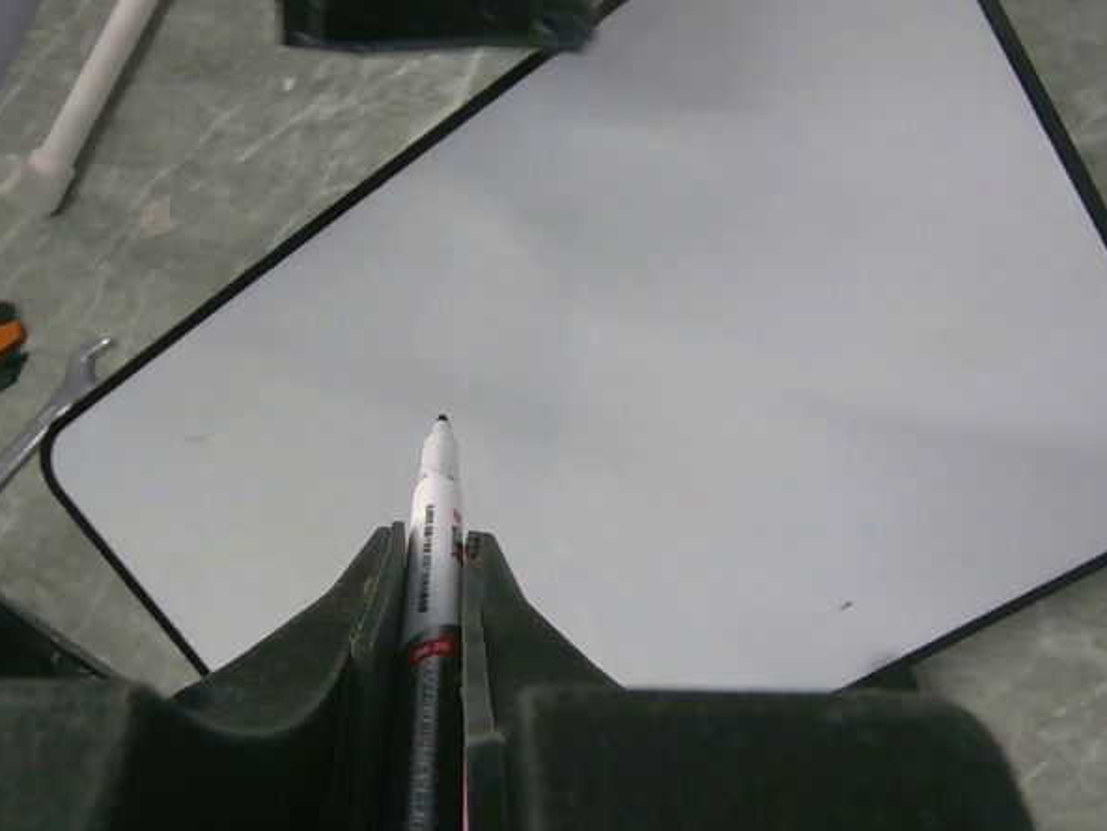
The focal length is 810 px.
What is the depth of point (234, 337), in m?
0.339
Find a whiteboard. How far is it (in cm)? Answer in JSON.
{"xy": [742, 279], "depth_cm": 31.4}
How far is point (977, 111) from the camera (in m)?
0.294
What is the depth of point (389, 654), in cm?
8.7
